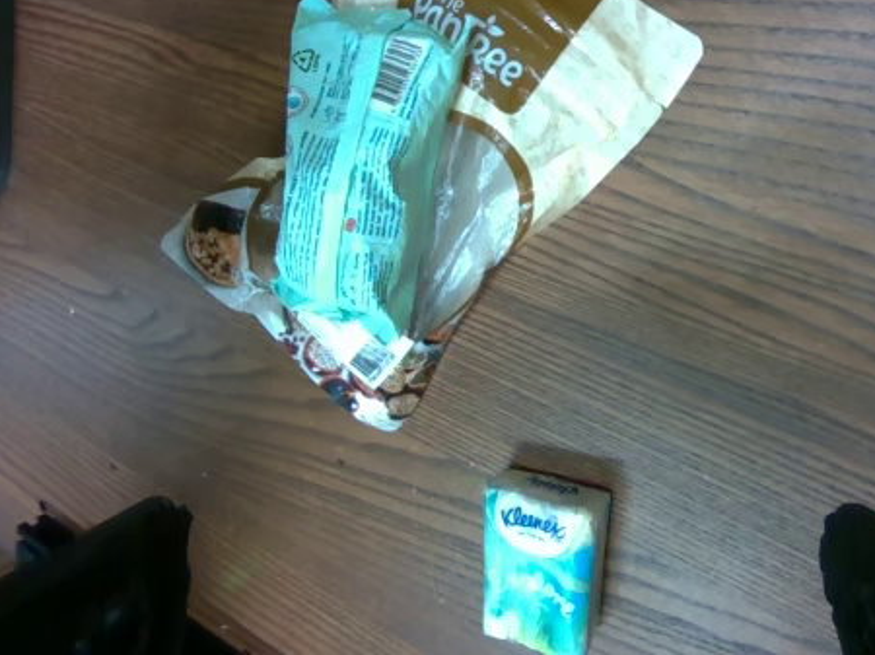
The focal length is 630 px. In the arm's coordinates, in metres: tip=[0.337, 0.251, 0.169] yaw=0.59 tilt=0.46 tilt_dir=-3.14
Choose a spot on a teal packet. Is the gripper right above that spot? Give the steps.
Teal packet: pixel (374, 63)
Going straight down, the gripper lands at: (690, 317)
Gap right in the picture ≈ -0.110 m
Gap up in the picture ≈ 0.096 m
Picture right, in the arm's axes = (cos(yaw), sin(yaw)) = (cos(0.59), sin(0.59)) = (0.831, 0.556)
Picture up, in the arm's axes = (-sin(yaw), cos(yaw)) = (-0.556, 0.831)
Move = gap right · picture right + gap up · picture up = -0.110 · (0.831, 0.556) + 0.096 · (-0.556, 0.831) = (-0.145, 0.019) m
New position = tip + move = (0.337, 0.251) + (-0.145, 0.019) = (0.192, 0.270) m
Length of the move = √((-0.145)² + 0.019²) = 0.146 m
Lined up (within 0.02 m)? 0.146 ≥ 0.02, so no
